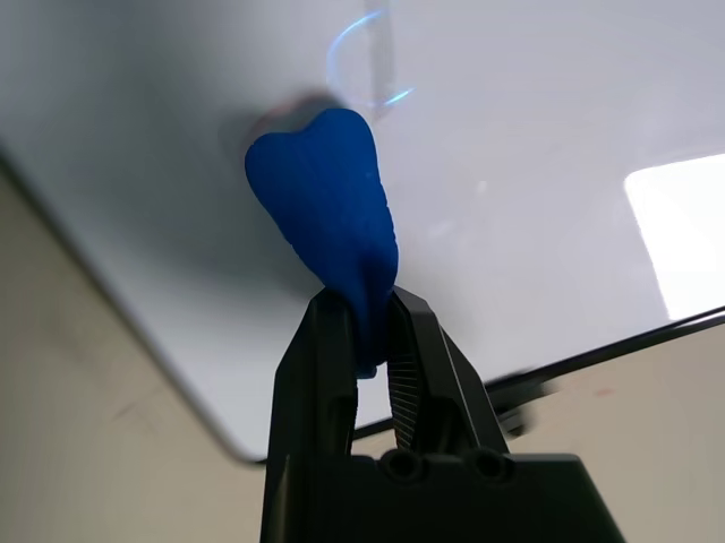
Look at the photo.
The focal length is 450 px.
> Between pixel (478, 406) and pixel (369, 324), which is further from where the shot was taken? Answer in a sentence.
Pixel (369, 324) is further.
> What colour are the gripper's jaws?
Black.
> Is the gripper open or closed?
The gripper's jaws are closed on an object.
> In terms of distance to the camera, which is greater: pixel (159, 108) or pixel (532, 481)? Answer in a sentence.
I'd go with pixel (159, 108).
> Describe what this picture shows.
A black gripper holds a soft-looking blue object against a shiny white board with a dark edge, with a beige surface behind it.
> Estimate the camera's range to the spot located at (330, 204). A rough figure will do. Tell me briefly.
Somewhere near 12 cm.
